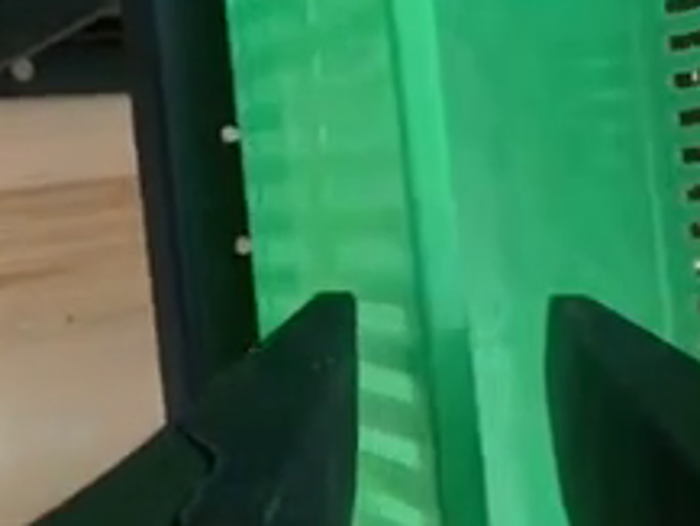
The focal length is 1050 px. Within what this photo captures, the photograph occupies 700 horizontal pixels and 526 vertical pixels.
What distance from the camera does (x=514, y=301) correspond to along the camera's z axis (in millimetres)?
185

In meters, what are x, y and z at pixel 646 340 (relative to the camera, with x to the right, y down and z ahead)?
(0.026, 0.007, 0.091)

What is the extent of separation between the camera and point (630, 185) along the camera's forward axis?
198 millimetres

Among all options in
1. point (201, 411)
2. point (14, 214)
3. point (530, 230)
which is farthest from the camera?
point (14, 214)

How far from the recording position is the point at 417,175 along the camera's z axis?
0.11m

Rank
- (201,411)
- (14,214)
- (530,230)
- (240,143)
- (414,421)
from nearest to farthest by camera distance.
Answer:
(201,411) < (414,421) < (240,143) < (530,230) < (14,214)

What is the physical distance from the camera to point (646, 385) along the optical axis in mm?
82

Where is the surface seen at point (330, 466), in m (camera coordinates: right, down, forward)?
(-0.001, 0.016, 0.083)

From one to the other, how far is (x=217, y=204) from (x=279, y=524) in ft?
0.30

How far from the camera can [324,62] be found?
12.2cm

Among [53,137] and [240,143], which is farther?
[53,137]

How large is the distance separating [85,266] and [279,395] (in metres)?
0.21

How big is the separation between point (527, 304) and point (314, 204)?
0.07 m

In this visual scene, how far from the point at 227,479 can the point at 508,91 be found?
0.13 m

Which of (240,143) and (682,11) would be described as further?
(682,11)

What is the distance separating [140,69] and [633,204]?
99 millimetres

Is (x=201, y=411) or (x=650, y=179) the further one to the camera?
(x=650, y=179)

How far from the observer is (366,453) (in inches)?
4.89

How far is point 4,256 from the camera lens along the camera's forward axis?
268 millimetres

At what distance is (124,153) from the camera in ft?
0.94

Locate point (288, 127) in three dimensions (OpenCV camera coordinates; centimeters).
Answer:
(-0.8, -1.8, 13.4)

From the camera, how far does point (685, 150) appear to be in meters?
0.20
